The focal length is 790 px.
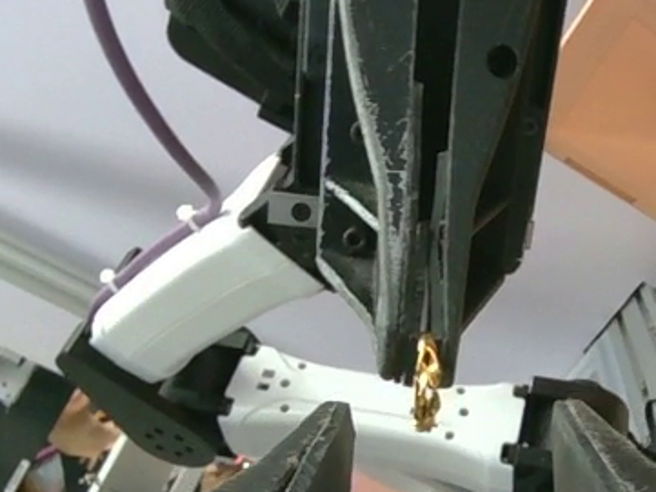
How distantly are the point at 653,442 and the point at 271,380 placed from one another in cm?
29.4

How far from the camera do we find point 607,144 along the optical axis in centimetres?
37.5

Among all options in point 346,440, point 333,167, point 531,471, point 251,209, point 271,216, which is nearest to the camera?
point 346,440

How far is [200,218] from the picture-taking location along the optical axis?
0.432m

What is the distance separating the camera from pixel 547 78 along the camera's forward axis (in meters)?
0.215

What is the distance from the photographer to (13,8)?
73.5cm

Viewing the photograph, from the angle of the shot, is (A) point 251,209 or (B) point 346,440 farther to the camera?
(A) point 251,209

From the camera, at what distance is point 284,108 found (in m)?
0.322

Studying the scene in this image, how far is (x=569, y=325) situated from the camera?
0.780 m

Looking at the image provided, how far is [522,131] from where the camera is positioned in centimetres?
21.1

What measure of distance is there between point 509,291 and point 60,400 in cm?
74.5

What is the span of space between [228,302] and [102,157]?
1.244 feet

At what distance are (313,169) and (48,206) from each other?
2.070 ft

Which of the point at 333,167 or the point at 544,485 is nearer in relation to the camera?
the point at 333,167

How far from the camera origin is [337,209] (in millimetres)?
230

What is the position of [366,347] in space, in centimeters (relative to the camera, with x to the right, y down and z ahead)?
(4.1, 10.6, 81.9)

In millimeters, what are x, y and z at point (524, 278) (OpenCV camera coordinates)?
(194, 32, 763)

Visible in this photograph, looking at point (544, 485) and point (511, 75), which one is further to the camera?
point (544, 485)

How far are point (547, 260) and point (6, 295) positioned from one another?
2.017 feet

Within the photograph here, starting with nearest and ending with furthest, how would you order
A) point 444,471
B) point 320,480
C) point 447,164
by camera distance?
point 320,480, point 447,164, point 444,471

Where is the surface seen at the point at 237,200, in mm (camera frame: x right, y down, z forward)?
(-43, -21, 407)

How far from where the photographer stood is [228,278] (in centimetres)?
43.5

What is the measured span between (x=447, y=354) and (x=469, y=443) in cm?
33.4
